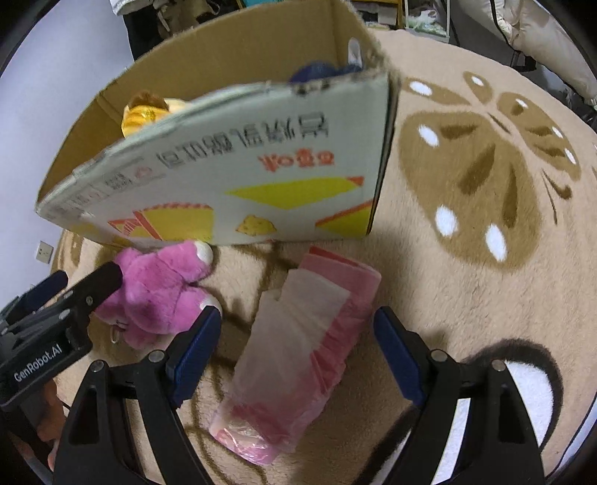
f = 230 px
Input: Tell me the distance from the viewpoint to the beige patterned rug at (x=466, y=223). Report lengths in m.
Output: approximately 0.131 metres
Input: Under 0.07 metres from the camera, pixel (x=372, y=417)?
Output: no
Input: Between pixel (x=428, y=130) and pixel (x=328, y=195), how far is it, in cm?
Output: approximately 14.7 centimetres
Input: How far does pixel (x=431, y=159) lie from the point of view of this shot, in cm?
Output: approximately 15.1 centimetres
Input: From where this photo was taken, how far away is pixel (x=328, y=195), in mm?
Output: approximately 94 millimetres
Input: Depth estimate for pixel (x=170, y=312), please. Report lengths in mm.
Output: approximately 120 millimetres
